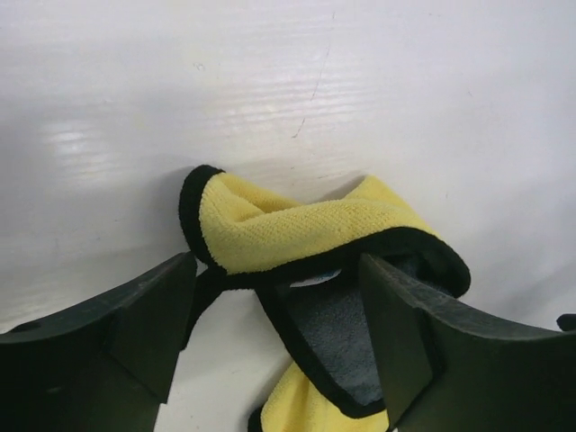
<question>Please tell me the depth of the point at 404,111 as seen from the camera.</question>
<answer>8.2 in.</answer>
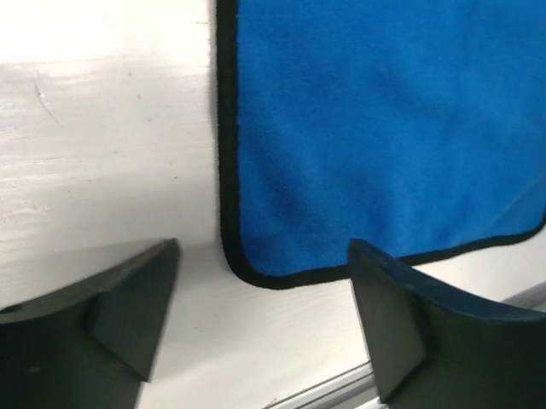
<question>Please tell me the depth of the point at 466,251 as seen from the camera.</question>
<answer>9.5 in.</answer>
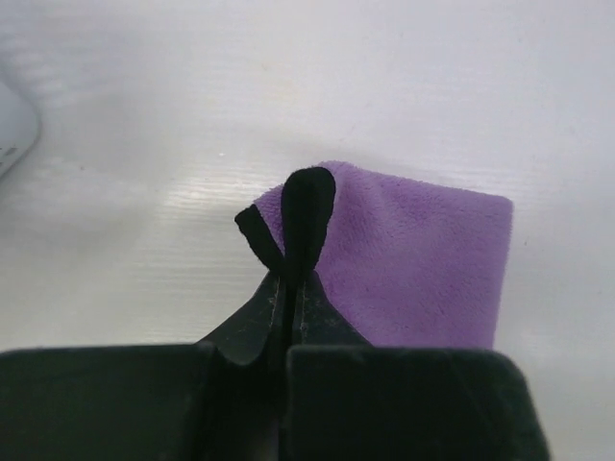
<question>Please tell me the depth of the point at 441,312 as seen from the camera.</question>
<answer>7.0 in.</answer>
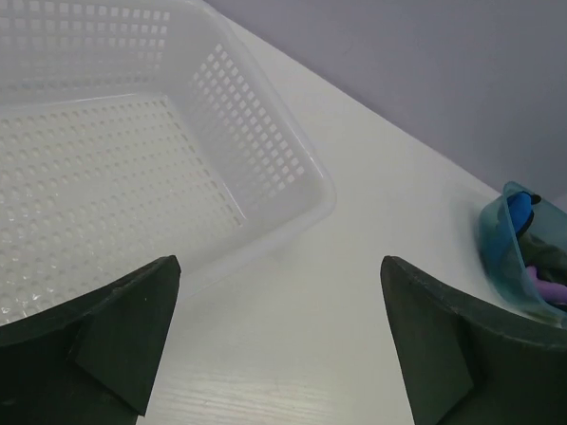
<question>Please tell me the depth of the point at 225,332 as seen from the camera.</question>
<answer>13.1 in.</answer>
